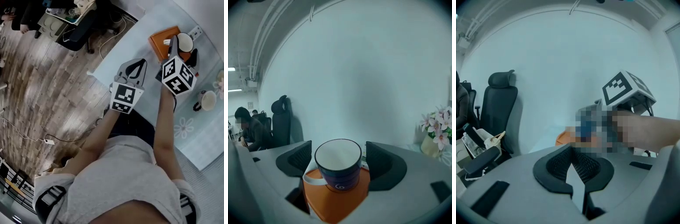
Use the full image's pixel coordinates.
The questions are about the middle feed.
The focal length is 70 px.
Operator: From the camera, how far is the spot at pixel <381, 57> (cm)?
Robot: Roughly 21.7 cm
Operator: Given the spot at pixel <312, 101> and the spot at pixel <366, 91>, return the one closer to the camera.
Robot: The spot at pixel <366, 91>
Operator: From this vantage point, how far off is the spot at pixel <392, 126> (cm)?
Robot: Roughly 25.2 cm
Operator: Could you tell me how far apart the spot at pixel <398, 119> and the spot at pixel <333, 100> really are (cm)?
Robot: Roughly 32.3 cm
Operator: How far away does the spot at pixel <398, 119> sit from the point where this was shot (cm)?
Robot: Roughly 23.8 cm
